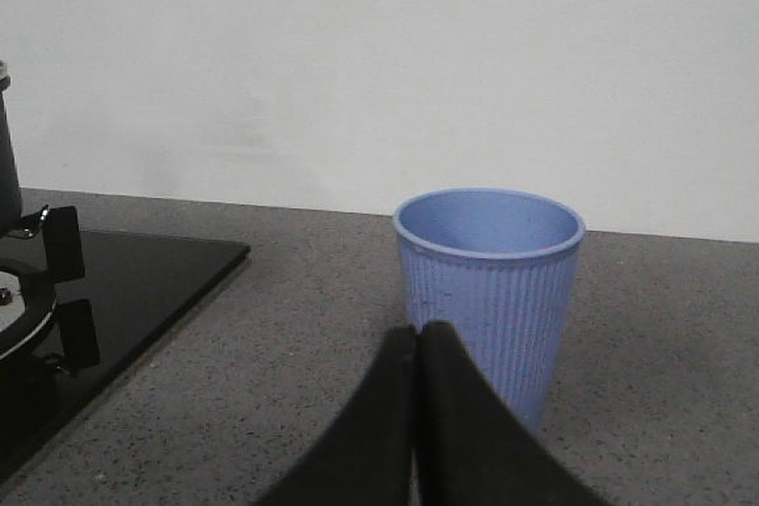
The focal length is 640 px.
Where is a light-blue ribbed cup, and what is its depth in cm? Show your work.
Pixel: (488, 256)
Edges: (405, 285), (564, 320)
Size in the image = sqrt((564 - 405)**2 + (320 - 285)**2) = 163 px
Real size ~ 6.7 cm
Depth = focal length * real size / size in the image = 640 * 6.7 / 163 = 26.3 cm
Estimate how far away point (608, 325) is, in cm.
40.6
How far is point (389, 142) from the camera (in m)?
0.573
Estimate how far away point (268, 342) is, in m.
0.380
